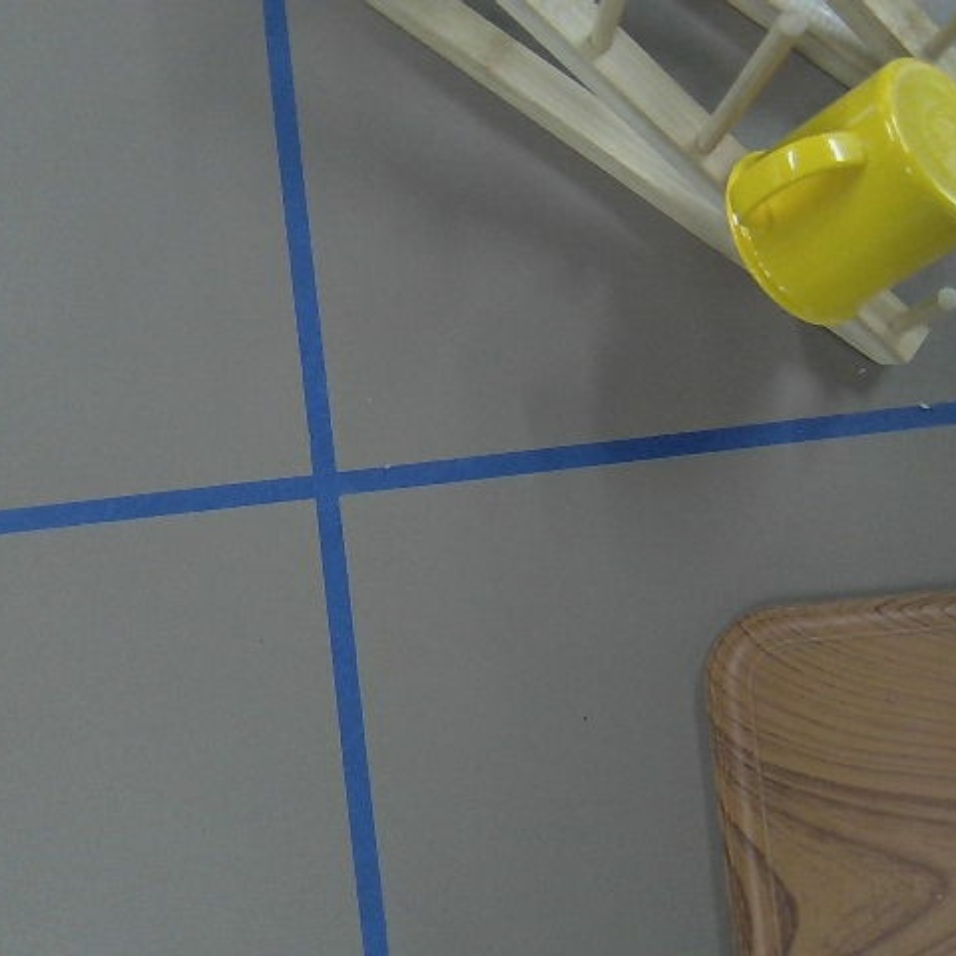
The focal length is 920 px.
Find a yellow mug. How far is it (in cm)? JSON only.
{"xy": [895, 174], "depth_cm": 29.8}
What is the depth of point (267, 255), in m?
0.400
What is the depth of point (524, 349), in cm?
40.2
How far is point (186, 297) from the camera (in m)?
0.396
